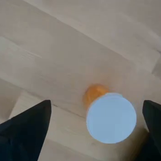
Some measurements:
how much do i slide the jaws over and up or down so they're lined up on the white-capped orange bottle near (110,116)
A rough figure will do. Write numbers in words. Answer: right one centimetre, down two centimetres
